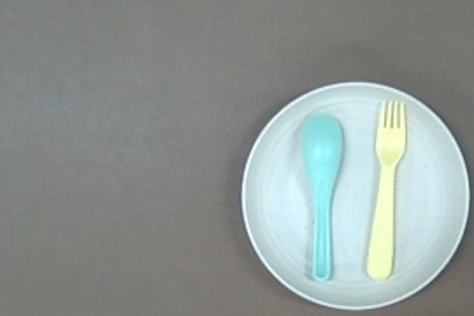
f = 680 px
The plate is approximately 201 mm in width.
